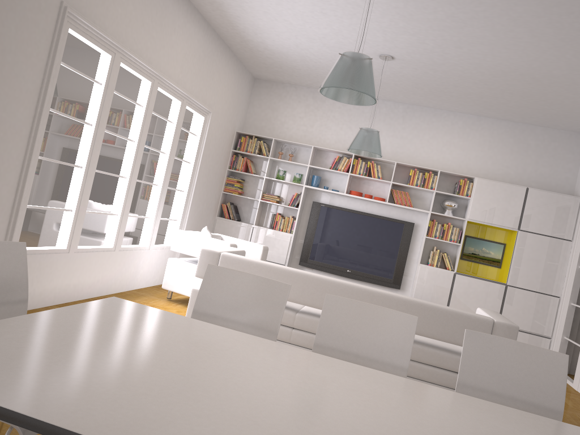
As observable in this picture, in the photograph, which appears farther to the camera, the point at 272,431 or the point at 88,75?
the point at 88,75

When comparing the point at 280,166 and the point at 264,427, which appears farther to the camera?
the point at 280,166

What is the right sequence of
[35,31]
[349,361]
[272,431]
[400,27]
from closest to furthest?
[272,431]
[349,361]
[35,31]
[400,27]

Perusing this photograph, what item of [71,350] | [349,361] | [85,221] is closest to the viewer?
[71,350]

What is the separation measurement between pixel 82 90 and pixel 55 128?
1.50 feet

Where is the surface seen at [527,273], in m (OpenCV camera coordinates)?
(3.46, 0.98, 7.33)

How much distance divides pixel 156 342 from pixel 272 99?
723 cm

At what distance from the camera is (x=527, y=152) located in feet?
25.6

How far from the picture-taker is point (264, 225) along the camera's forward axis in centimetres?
845

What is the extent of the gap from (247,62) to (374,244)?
3.51 metres

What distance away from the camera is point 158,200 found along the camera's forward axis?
6232mm

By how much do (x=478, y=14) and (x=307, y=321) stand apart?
322 cm

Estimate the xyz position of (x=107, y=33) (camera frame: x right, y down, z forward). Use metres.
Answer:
(-1.65, -1.58, 4.55)

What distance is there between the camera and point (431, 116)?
8120 millimetres

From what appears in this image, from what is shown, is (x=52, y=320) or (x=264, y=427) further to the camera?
(x=52, y=320)

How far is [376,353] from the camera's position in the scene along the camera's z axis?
2482mm

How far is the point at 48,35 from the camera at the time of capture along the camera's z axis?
3.86 meters

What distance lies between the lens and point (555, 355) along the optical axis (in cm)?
237

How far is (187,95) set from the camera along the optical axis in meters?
6.29

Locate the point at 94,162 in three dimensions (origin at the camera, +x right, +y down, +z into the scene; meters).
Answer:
(-1.86, -0.43, 4.78)

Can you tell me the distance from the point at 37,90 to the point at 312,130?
204 inches

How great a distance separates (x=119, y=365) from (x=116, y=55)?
3927mm

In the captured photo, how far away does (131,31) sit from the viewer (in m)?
4.89
